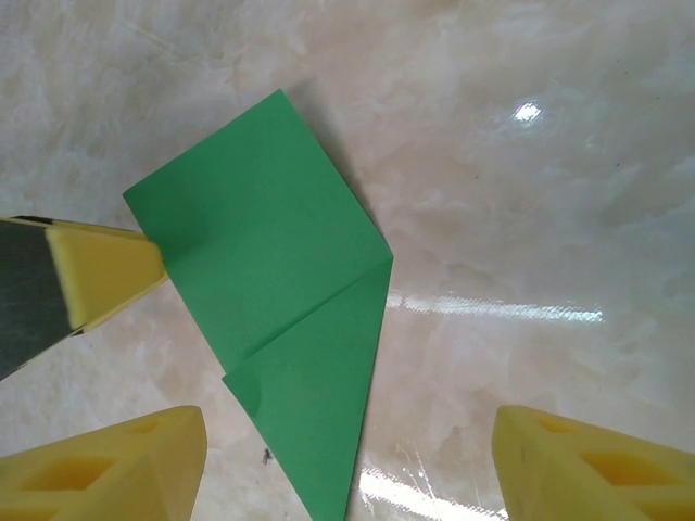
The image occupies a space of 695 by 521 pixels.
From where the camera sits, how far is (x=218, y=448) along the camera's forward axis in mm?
237

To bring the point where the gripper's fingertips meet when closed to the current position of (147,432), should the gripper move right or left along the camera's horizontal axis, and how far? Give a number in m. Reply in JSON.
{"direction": "left", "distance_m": 0.037}

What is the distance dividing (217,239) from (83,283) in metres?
0.066

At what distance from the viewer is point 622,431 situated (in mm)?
136

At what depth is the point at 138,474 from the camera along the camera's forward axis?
66 mm

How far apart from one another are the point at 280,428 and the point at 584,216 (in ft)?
0.499

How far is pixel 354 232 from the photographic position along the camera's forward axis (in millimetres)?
189

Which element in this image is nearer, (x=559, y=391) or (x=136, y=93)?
(x=559, y=391)

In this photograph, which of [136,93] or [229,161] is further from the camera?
[136,93]

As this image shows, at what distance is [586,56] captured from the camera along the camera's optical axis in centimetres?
15.1

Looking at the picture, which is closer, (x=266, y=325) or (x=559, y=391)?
(x=559, y=391)

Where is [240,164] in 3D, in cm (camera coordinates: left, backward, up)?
(4.8, -19.1, 4.5)

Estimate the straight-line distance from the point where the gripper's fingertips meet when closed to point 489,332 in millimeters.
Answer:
87

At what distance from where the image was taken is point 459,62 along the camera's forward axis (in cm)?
17.7

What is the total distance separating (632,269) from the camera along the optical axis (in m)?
0.138

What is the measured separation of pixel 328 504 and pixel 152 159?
246mm

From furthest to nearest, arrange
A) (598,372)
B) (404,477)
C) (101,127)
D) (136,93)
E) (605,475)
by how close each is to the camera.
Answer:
(101,127) > (136,93) > (404,477) > (598,372) > (605,475)

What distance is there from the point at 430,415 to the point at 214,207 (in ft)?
0.421

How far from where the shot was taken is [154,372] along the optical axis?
0.908 feet

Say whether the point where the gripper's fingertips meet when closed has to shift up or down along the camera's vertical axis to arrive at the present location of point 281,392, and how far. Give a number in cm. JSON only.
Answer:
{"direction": "down", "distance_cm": 2.2}

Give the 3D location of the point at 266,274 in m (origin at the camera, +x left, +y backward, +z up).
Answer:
(0.036, -0.190, -0.004)

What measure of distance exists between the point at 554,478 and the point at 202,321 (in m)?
0.159

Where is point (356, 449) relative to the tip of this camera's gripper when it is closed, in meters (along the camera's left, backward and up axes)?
(-0.003, -0.095, -0.047)

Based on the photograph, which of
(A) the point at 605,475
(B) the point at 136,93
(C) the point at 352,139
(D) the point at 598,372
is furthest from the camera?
(B) the point at 136,93

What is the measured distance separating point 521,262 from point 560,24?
8.9 cm

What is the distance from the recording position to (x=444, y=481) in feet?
0.546

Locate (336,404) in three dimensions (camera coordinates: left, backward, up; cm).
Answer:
(0.5, -19.0, -6.2)
